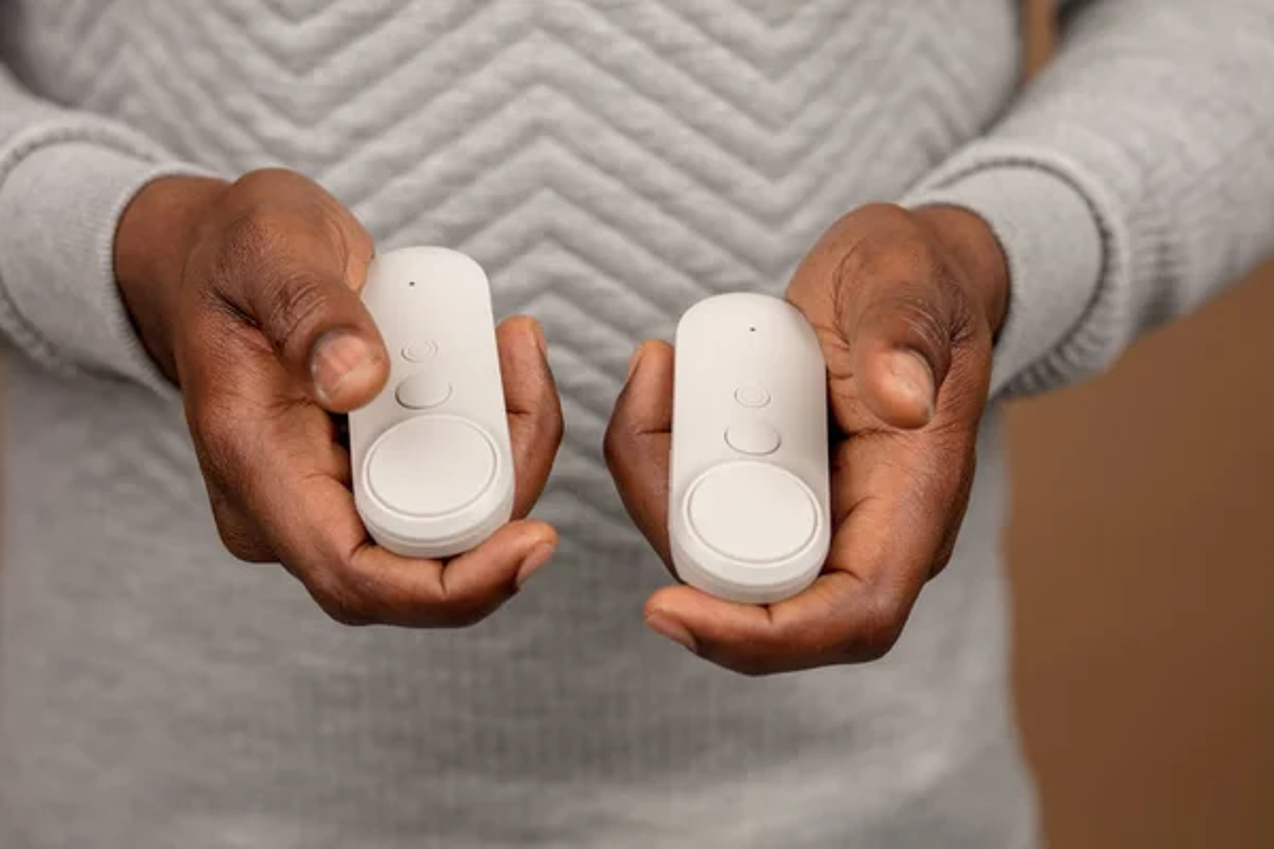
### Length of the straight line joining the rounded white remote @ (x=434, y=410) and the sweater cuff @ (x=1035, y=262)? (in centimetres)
Close to 23.3 cm.

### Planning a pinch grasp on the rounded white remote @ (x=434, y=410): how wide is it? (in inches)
roughly 1.9 in

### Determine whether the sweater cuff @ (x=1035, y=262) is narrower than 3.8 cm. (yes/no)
no

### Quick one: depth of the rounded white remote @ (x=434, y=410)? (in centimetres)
The camera is 71.2 cm from the rounded white remote @ (x=434, y=410).

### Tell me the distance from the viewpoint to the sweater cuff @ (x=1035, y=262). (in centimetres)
Maybe 79.8 cm.

